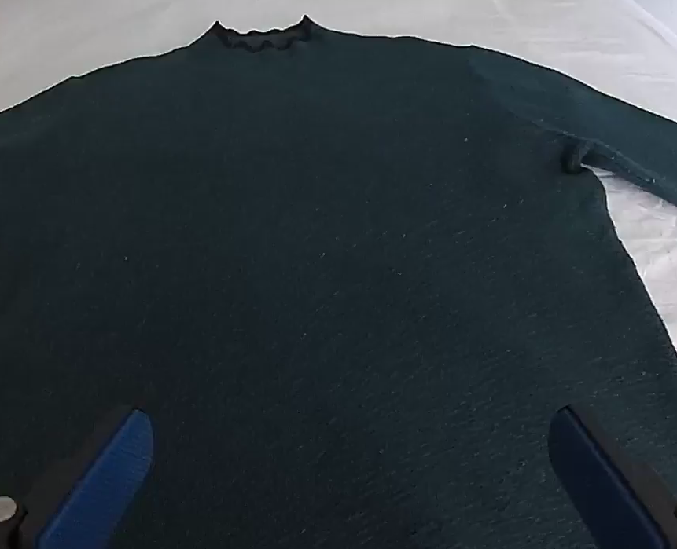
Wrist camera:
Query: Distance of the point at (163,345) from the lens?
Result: 22.9 centimeters
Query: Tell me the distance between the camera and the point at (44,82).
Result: 46.2 centimeters
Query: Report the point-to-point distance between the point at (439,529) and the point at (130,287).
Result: 19.9 centimeters
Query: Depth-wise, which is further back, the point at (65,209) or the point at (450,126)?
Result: the point at (450,126)
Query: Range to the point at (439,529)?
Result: 17.2 centimeters
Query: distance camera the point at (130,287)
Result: 25.0 centimeters
